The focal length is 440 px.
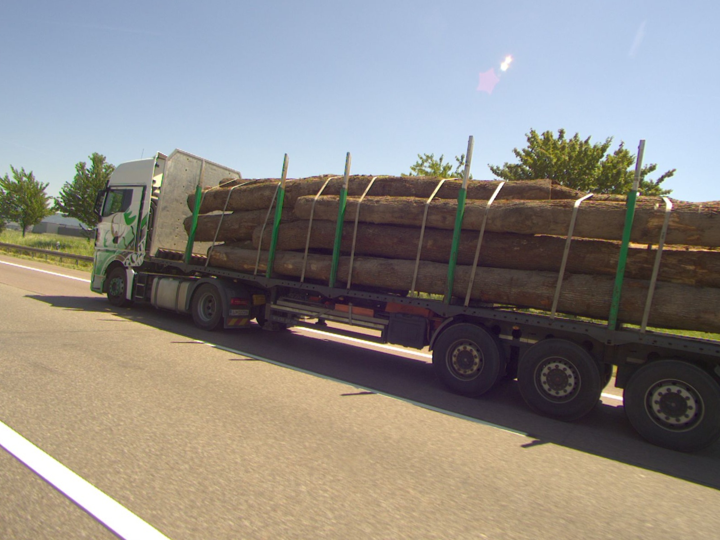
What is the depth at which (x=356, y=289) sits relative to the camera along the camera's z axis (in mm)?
8889

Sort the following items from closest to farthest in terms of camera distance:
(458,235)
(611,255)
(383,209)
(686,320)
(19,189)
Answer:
1. (686,320)
2. (611,255)
3. (458,235)
4. (383,209)
5. (19,189)

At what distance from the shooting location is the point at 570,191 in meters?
6.23

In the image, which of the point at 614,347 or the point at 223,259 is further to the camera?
the point at 223,259

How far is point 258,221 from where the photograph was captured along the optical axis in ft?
31.1

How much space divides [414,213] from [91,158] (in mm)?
37707

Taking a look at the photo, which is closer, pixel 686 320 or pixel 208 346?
pixel 686 320

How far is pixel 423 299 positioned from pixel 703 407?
3.92 metres

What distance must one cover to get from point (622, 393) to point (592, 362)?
489 mm

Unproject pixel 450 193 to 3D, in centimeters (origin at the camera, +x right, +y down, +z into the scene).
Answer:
(148, -119, 719)

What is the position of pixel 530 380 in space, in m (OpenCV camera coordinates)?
(2.36, 1.47, 6.00)

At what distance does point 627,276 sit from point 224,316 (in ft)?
24.1

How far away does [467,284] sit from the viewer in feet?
21.5

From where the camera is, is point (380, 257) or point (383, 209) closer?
point (383, 209)

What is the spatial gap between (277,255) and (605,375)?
5998 millimetres

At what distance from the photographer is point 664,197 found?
20.6 ft

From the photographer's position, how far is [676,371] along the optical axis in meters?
5.41

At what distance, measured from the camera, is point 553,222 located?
5.90 m

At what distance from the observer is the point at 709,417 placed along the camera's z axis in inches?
191

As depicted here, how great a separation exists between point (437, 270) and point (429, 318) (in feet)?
2.61

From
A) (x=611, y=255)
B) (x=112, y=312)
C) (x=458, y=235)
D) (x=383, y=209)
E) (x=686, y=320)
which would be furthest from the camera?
(x=112, y=312)

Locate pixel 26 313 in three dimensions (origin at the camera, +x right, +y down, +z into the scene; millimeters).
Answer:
(-6371, 813, 8864)

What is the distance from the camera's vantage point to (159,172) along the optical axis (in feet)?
36.5
